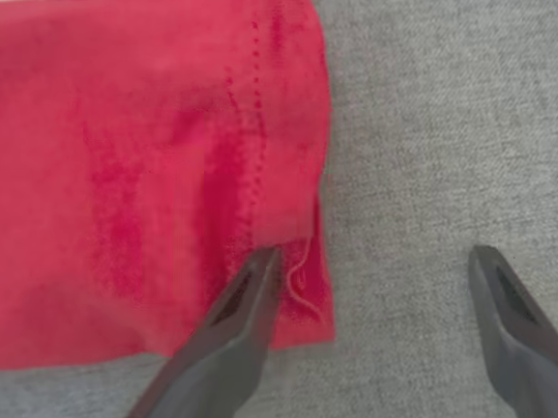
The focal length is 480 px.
Camera distance of the garment at column 13, row 183?
4.1 inches
Is the point at column 326, row 343 less than 2 inches away from where the picture was taken? (Y/N)
N
Is the separation between the point at column 44, row 245 and the camera under 2 inches? (Y/N)
N
How far into the scene is the point at column 450, row 134, counting from the camera?
4.0 inches
camera to the point at column 6, row 353 distance pls
4.1 inches
The point at column 343, row 217 is how far from the camera?
4.1 inches
Please compute the straight-line distance between the point at column 163, row 303 and the garment at column 13, row 183.
1.4 inches
What's the distance from my viewpoint to the point at column 163, row 303?
3.9 inches
